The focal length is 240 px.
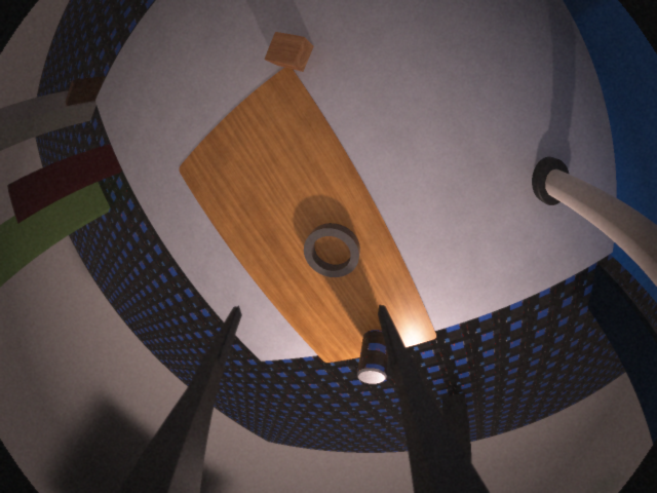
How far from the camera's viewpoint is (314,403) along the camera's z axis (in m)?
2.316

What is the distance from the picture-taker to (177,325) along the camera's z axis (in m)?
2.197

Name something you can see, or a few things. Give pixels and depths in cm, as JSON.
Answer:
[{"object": "cube", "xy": [288, 51], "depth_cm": 26.4}, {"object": "can", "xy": [373, 357], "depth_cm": 47.2}]

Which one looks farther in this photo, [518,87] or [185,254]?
[185,254]

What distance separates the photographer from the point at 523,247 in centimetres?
36.9

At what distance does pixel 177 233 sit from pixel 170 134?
26.6cm

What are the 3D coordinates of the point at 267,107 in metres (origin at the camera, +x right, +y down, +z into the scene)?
(-0.107, -0.245, 0.357)

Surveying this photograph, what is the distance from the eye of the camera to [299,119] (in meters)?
0.359

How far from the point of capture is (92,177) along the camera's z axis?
1055 millimetres

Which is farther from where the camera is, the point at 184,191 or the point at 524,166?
the point at 184,191

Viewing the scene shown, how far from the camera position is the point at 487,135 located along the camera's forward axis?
0.984 ft

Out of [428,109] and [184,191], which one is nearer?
[428,109]

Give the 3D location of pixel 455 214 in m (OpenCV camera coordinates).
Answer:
(0.227, -0.058, 0.379)

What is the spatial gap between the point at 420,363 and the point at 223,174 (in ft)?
5.989

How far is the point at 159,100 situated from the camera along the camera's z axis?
378mm

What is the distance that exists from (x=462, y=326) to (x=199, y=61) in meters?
1.786

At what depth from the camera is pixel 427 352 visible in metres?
1.525

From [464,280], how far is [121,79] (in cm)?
101.8
